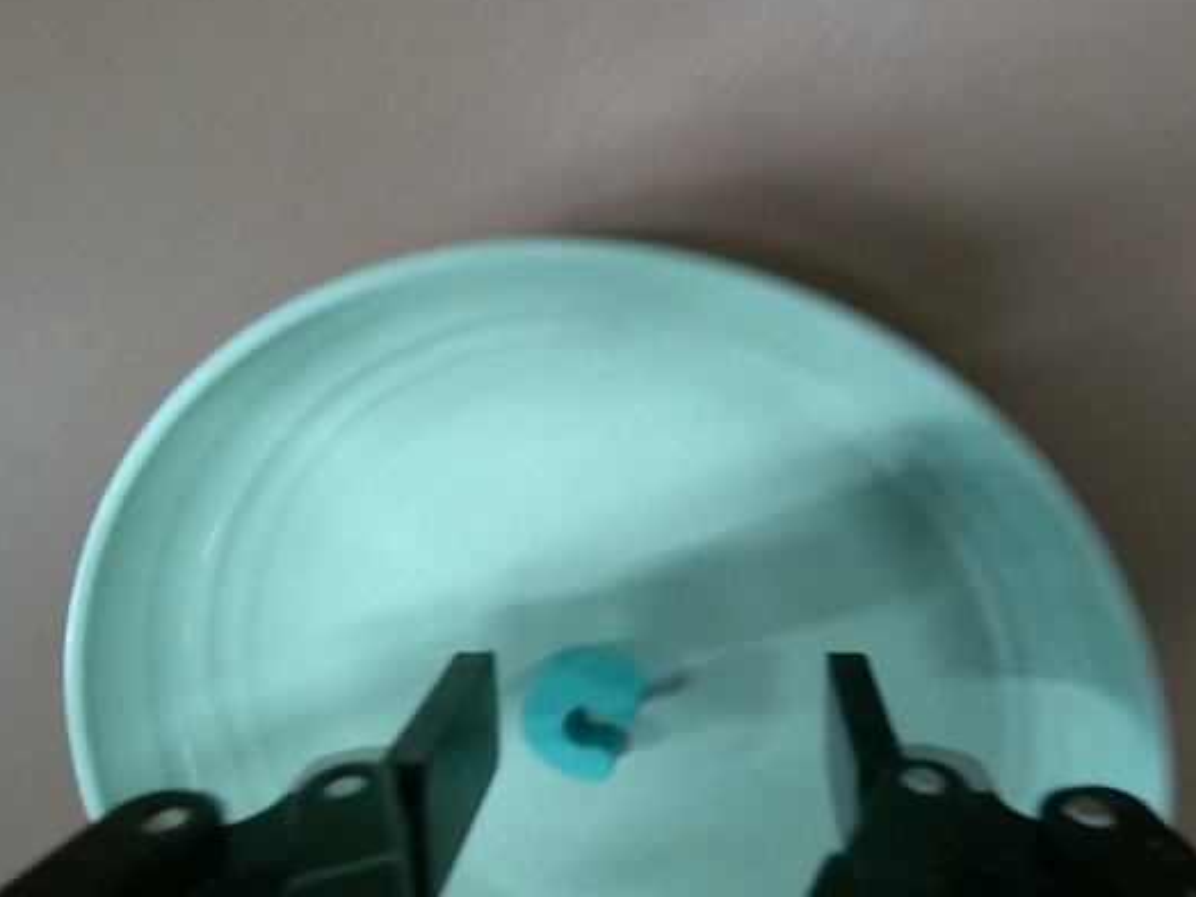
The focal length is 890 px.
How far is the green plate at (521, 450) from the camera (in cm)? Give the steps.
True size ≈ 17.4 cm
Opposite edges: (81, 568), (1114, 568)
Apparent size = 1114 − 81 = 1033 px
Distance = focal length × true size / apparent size = 890 × 17.4 / 1033 = 15.0 cm
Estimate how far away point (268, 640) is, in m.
0.170
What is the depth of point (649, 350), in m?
0.149
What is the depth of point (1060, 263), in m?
0.149
